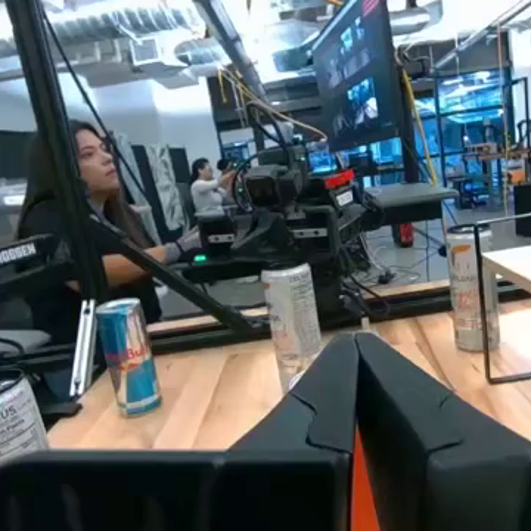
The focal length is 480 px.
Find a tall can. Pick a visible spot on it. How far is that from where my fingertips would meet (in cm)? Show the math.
Where the fingertips would meet: at (359, 349), depth ≈ 10.9 cm
Tall can: at (121, 323), depth ≈ 54.1 cm
Ahead = object depth - fingertip depth = 54.1 - 10.9 = 43.2 cm
Right of the fingertips ≈ -22.7 cm
Down from the fingertips ≈ 4.4 cm
Straight-line distance = sqrt(ahead^2 + right^2 + down^2) = sqrt(43.2^2 + (-22.7)^2 + 4.4^2) = 49.0 cm
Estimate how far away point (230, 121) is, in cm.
488.3
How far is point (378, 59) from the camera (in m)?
1.208
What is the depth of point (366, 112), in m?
1.320
